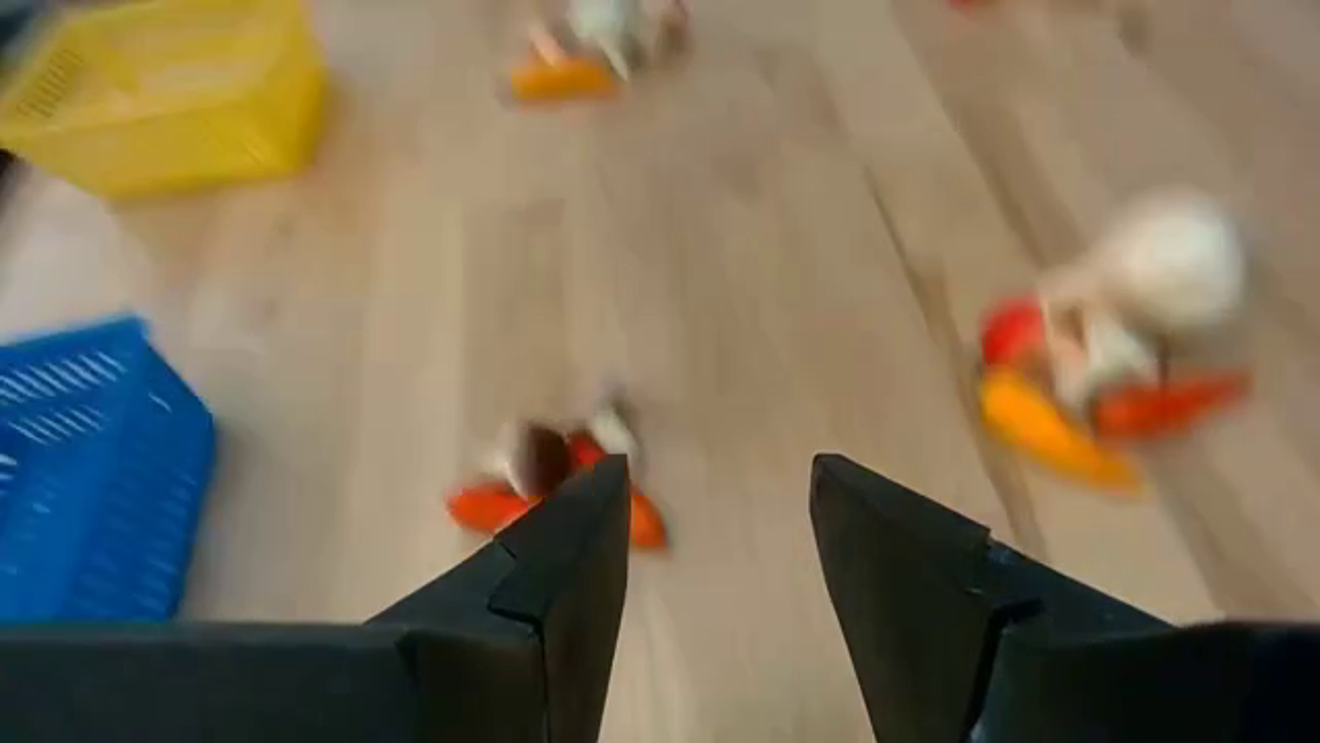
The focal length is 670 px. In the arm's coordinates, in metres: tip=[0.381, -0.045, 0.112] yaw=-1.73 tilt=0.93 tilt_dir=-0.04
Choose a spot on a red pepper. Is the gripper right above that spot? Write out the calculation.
Red pepper: at (1147, 411)
Going straight down, the gripper lands at: (759, 645)
Offset right in the image: about 0.131 m
Offset up in the image: about 0.064 m
Image right, in the arm's axes = (cos(yaw), sin(yaw)) = (cos(-1.73), sin(-1.73)) = (-0.159, -0.987)
Image up, in the arm's axes = (-sin(yaw), cos(yaw)) = (0.987, -0.159)
Move = offset right * image right + offset up * image up = 0.131 * (-0.159, -0.987) + 0.064 * (0.987, -0.159) = (0.042, -0.139) m
New position = tip + move = (0.381, -0.045) + (0.042, -0.139) = (0.423, -0.184) m
Distance to move = sqrt(0.042^2 + (-0.139)^2) = 0.145 m
Lined up (within 0.02 m)? 0.145 >= 0.02, so no
